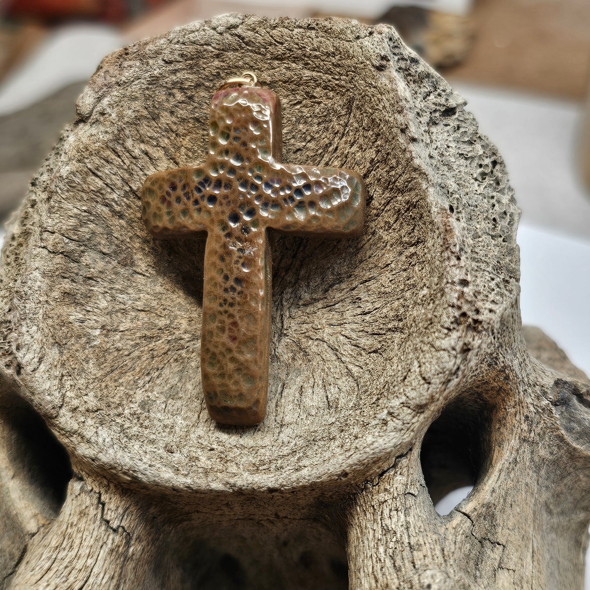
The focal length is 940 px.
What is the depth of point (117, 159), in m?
0.123
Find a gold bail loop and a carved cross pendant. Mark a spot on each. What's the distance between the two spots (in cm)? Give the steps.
Gold bail loop: pixel (241, 80), depth: about 11.7 cm
Carved cross pendant: pixel (243, 239), depth: about 11.3 cm
Offset in the image plane: about 2.0 cm
Depth offset = 11.7 - 11.3 = 0.4 cm
Straight-line distance = sqrt(offset in the image plane^2 + depth offset^2) = sqrt(2.0^2 + 0.4^2) = 2.0 cm
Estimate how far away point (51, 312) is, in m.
0.118
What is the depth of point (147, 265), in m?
0.124
